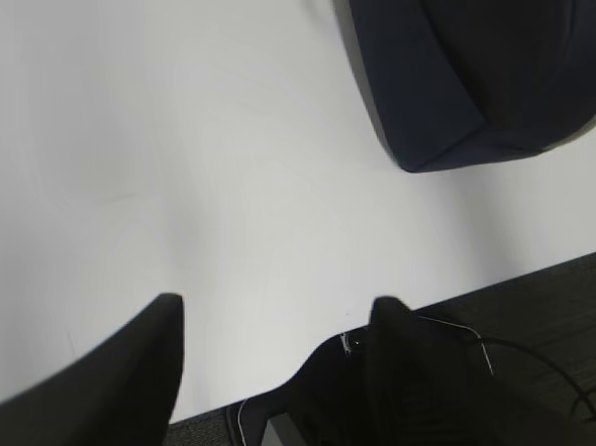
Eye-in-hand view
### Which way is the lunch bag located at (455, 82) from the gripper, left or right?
right

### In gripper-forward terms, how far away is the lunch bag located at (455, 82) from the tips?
about 24.6 cm

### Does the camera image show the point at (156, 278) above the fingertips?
yes

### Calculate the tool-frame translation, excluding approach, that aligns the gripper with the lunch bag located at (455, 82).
right: 11.7 cm; up: 4.6 cm

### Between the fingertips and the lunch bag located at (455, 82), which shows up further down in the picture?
the fingertips

